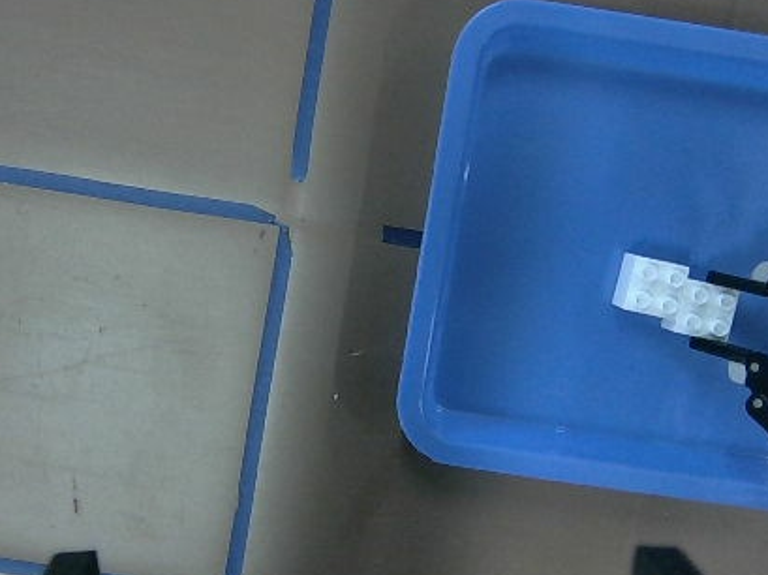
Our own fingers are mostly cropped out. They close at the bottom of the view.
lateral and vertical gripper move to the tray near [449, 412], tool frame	right 8 centimeters, then down 8 centimeters
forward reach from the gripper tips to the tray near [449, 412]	36 centimeters
